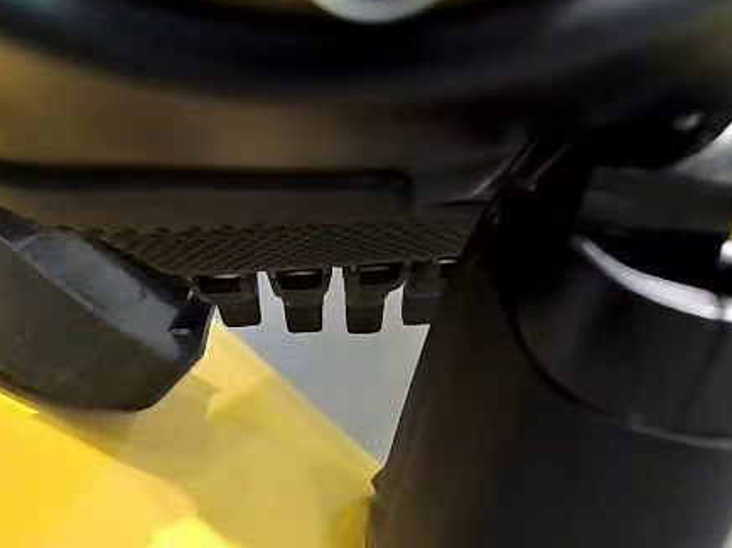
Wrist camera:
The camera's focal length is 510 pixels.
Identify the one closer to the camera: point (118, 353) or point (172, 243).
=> point (172, 243)
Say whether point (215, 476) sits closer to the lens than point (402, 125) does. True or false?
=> false
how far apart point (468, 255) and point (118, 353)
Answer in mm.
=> approx. 132 mm
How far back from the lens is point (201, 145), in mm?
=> approx. 56 mm
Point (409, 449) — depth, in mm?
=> approx. 71 mm
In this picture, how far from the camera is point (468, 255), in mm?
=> approx. 68 mm
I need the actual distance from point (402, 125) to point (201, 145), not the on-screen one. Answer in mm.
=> approx. 22 mm
